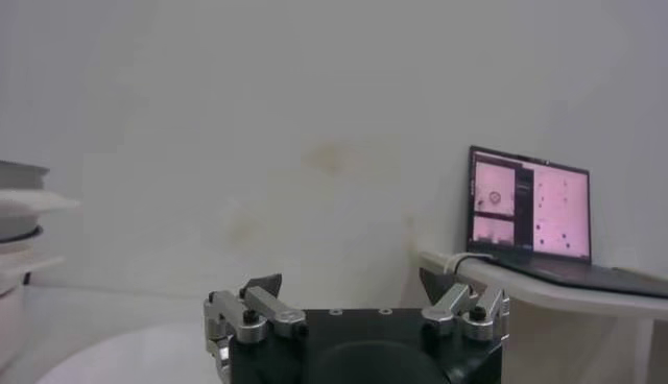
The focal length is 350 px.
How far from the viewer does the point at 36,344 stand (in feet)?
1.417

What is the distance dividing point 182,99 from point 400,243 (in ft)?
1.842

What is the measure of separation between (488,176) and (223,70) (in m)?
0.655

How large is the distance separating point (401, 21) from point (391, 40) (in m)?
0.054

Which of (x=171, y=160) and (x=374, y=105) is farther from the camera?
(x=374, y=105)

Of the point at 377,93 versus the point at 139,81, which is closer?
the point at 139,81

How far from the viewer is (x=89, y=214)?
0.646 metres

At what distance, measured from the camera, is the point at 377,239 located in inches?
30.96

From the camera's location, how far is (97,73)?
2.143ft

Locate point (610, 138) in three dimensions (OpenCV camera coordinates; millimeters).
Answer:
(777, -171, 966)

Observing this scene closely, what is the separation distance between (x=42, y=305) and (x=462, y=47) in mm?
1001

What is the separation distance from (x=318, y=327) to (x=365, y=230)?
2.072 ft

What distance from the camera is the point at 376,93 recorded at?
79.0 cm

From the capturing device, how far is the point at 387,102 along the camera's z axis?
797mm

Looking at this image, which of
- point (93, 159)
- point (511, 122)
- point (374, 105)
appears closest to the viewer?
point (93, 159)

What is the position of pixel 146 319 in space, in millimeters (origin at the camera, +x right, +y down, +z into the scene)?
(-306, 195, 549)

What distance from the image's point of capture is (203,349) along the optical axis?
0.460m

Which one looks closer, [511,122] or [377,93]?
[377,93]

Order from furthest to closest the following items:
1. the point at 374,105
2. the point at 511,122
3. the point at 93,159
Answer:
the point at 511,122 → the point at 374,105 → the point at 93,159

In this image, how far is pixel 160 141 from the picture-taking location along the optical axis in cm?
67.8

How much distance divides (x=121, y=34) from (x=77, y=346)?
1.849 ft

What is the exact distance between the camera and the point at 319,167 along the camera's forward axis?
0.756 metres

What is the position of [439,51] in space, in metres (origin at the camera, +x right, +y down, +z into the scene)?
(0.251, -0.357, 0.832)
